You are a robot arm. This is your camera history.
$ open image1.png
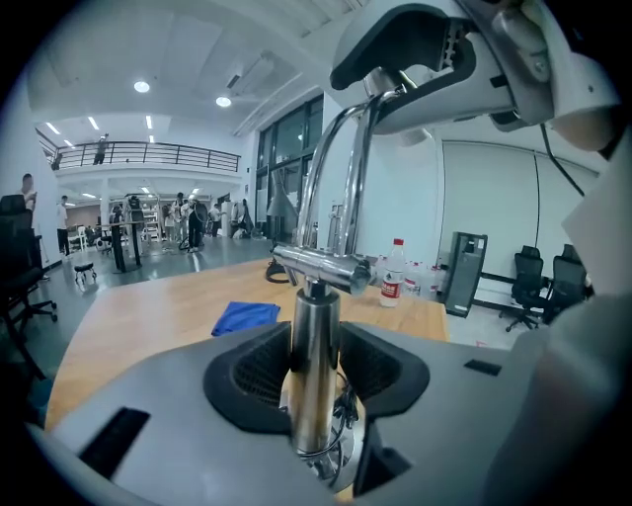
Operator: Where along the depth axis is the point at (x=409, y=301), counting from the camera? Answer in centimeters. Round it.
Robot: 49 centimetres
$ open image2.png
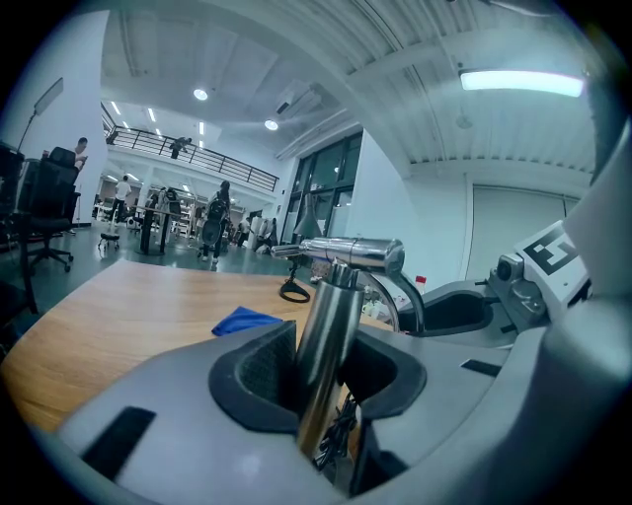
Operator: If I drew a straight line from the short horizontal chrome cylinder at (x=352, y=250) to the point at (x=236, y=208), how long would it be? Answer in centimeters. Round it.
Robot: 673 centimetres
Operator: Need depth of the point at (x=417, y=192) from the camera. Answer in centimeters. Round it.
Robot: 229 centimetres
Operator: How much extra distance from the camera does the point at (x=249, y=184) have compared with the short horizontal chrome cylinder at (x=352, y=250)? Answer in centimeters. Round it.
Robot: 509 centimetres
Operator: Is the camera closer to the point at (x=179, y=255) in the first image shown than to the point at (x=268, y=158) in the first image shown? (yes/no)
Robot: Yes
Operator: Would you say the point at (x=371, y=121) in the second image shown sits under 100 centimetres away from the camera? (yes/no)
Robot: No
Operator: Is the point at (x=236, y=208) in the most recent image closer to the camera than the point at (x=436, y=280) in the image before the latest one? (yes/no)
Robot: No
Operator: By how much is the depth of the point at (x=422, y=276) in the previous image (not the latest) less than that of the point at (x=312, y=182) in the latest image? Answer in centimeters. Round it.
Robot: 269 centimetres
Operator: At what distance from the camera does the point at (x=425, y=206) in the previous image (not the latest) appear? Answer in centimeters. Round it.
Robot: 203 centimetres
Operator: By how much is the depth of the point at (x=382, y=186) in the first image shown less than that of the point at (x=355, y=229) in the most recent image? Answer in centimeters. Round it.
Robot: 74 centimetres
